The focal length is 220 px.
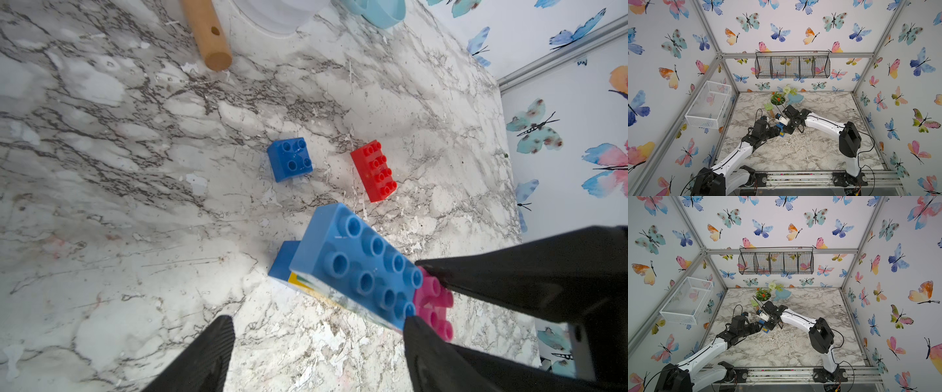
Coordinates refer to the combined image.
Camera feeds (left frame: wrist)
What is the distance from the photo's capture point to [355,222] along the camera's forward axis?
0.304ft

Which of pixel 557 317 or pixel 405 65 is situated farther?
pixel 405 65

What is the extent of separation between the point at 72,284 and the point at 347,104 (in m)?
0.283

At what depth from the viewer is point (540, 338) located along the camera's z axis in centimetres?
57.4

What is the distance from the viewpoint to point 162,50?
0.170m

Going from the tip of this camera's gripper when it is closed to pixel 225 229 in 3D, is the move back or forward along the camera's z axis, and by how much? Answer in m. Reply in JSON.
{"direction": "forward", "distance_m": 0.082}

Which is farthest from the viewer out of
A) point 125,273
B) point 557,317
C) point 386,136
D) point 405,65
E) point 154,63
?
point 405,65

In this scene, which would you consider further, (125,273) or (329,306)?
(329,306)

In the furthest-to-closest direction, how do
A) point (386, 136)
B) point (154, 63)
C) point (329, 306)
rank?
point (386, 136) → point (329, 306) → point (154, 63)

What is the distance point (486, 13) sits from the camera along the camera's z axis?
1.629 feet

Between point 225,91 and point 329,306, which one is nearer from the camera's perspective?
point 225,91

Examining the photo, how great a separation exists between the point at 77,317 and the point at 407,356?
7.02 inches

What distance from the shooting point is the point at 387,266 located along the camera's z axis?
9.7 centimetres

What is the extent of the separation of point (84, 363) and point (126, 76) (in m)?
0.172

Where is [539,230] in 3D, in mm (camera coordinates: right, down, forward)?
(608, 78, 600)

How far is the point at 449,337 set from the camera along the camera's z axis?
0.336 ft

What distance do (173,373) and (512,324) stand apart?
25.24 inches

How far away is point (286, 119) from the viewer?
0.223 meters

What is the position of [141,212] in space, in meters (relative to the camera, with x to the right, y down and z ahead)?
(-0.119, 0.008, 0.149)

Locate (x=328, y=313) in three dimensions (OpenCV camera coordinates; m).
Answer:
(0.012, 0.106, 0.219)

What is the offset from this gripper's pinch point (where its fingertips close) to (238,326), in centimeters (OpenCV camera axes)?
(-6.1, 4.3, 7.7)

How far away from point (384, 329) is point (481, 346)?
9.98 inches

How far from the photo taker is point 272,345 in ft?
0.608

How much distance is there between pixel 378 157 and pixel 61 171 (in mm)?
266

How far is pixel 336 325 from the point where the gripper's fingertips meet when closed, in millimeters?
145

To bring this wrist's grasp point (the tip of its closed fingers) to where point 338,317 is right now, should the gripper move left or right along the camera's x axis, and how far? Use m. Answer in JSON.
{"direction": "right", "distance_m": 0.022}

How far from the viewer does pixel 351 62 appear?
0.968 ft
